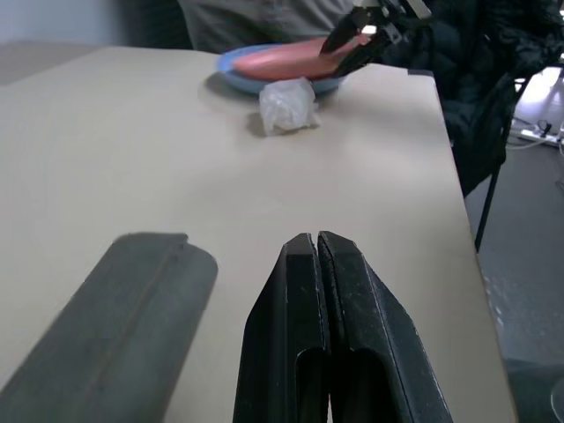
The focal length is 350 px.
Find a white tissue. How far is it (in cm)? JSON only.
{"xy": [288, 107], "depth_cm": 34.9}
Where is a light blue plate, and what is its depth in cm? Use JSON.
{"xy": [235, 79], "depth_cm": 43.1}
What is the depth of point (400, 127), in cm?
37.2
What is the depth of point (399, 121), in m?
0.385
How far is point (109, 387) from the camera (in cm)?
12.6
